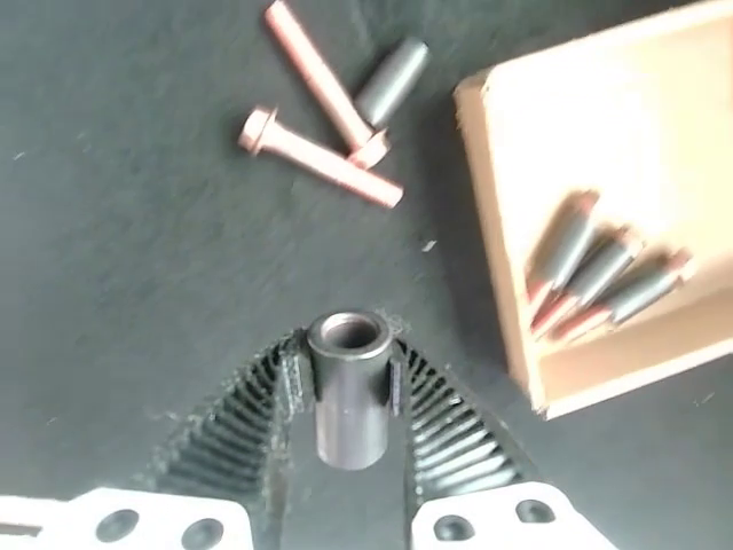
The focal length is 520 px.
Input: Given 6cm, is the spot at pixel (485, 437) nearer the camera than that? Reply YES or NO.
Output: NO.
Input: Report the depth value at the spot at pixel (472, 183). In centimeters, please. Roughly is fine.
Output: 27cm.
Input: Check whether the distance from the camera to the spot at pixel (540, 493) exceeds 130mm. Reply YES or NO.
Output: NO.
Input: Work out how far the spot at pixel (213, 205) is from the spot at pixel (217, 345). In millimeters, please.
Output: 71mm.
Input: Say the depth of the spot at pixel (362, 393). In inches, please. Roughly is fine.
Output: 5in.
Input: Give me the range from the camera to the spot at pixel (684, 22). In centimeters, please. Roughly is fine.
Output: 24cm.
